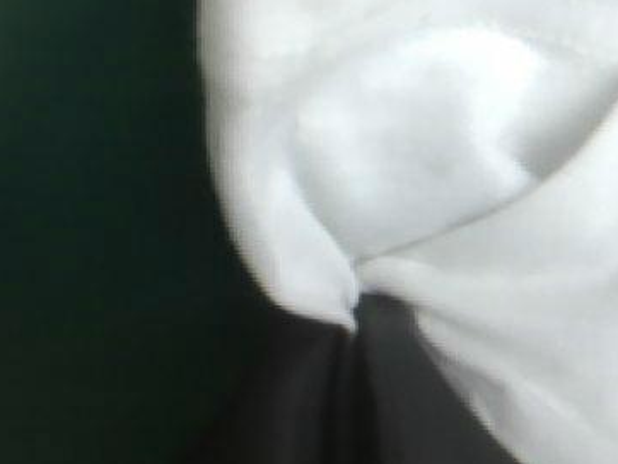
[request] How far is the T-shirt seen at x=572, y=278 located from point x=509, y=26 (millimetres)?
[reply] My estimate is 37 mm.
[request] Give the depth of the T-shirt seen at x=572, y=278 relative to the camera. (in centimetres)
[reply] It's roughly 11.8 cm from the lens.
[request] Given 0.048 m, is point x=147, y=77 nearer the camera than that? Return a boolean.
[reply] false
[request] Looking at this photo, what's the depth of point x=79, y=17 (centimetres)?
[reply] 9.6 cm, roughly.
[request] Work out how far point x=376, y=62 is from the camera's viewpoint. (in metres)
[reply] Estimated at 0.103 m.
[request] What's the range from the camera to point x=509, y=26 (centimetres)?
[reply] About 10.3 cm.
